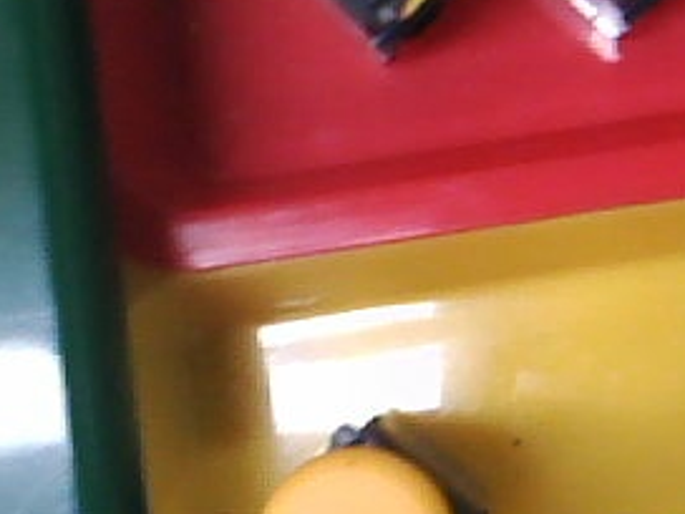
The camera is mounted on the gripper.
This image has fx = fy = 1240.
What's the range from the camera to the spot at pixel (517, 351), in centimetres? 30.7
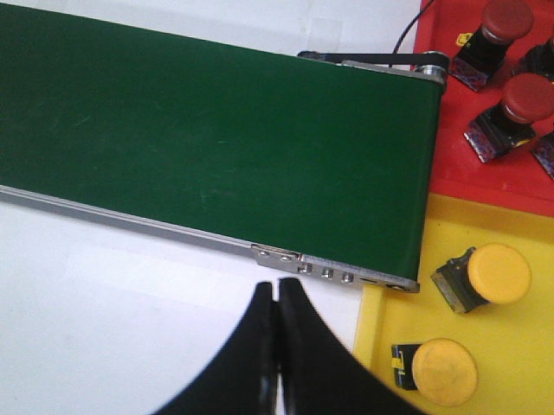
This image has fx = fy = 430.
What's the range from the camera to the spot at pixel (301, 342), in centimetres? 8.1
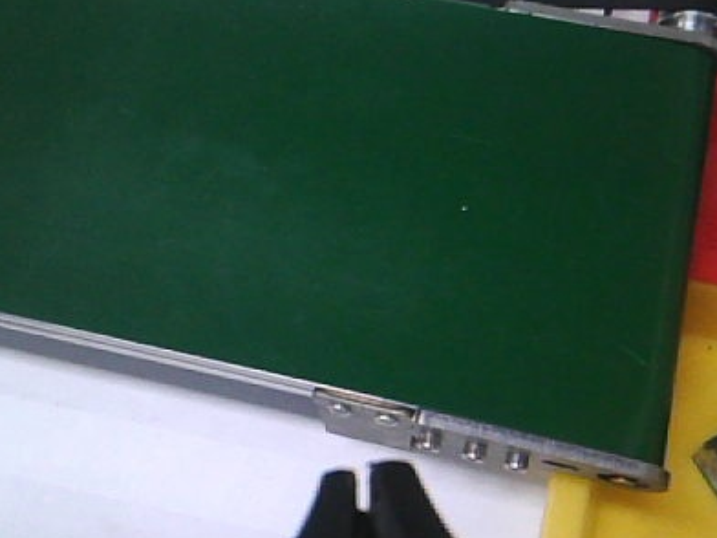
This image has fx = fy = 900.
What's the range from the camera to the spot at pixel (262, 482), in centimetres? 34.6
